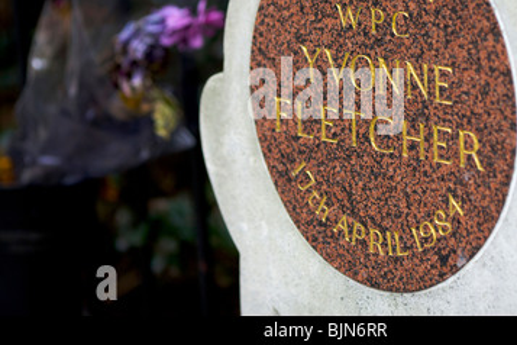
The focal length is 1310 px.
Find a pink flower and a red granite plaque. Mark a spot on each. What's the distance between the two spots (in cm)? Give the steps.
Pink flower: at (190, 25), depth ≈ 160.3 cm
Red granite plaque: at (355, 121), depth ≈ 128.9 cm
Difference in the image plane ≈ 22.7 cm
Depth difference = 160.3 - 128.9 = 31.4 cm
Straight-line distance = √(difference in the image plane² + depth difference²) = √(22.7² + 31.4²) = 38.7 cm
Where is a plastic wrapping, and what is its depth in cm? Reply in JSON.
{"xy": [89, 65], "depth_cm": 167.4}
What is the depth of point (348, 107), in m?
1.294
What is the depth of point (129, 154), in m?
1.686
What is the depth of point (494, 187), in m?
1.190
